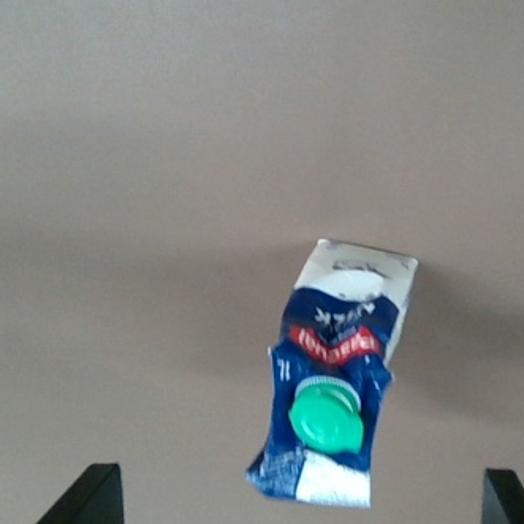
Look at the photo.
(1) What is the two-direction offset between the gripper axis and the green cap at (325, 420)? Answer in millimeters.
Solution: 1mm right, 25mm down
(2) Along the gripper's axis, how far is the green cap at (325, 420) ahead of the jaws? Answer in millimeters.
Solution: 110mm
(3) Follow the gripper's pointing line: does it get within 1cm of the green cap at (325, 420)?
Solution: no
